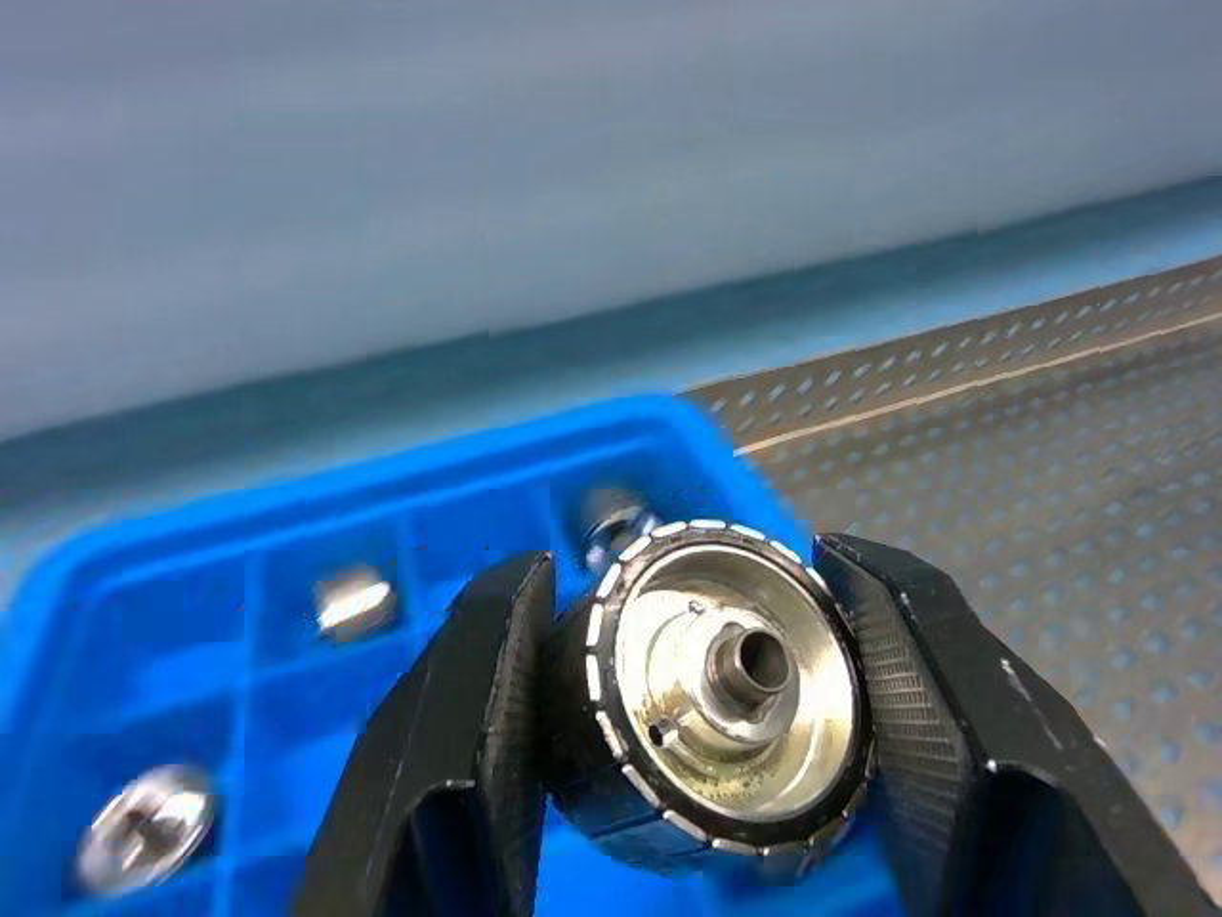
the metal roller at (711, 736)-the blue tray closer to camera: The metal roller
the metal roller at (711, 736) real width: 36 millimetres
